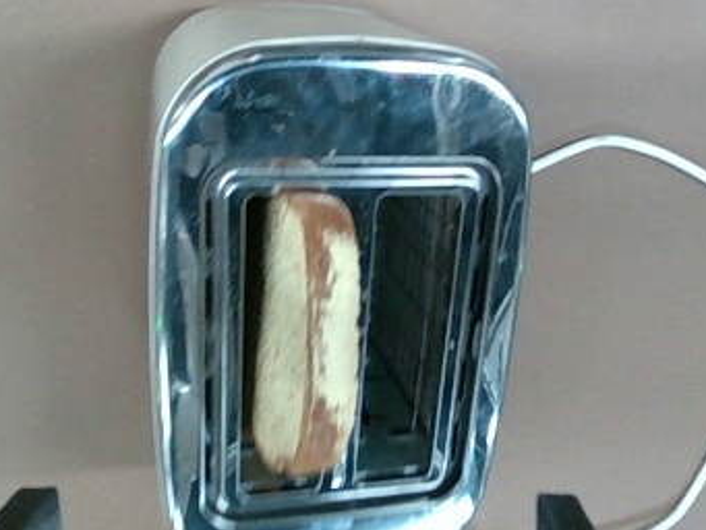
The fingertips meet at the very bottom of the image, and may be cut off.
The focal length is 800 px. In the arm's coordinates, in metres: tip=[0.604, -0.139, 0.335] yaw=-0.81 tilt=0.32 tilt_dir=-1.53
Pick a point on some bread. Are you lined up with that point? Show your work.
Bread: pixel (305, 371)
Spot straight below the gripper: (228, 250)
Offset right in the image ≈ 0.019 m
Offset up in the image ≈ -0.026 m
Image right, in the arm's axes = (cos(yaw), sin(yaw)) = (cos(-0.81), sin(-0.81)) = (0.689, -0.724)
Image up, in the arm's axes = (-sin(yaw), cos(yaw)) = (0.724, 0.689)
Move = offset right × image right + offset up × image up = 0.019 × (0.689, -0.724) + (-0.026) × (0.724, 0.689) = (-0.006, -0.032) m
New position = tip + move = (0.604, -0.139) + (-0.006, -0.032) = (0.598, -0.171) m
Distance to move = √((-0.006)² + (-0.032)²) = 0.033 m
Lined up (within 0.02 m)? 0.033 ≥ 0.02, so no
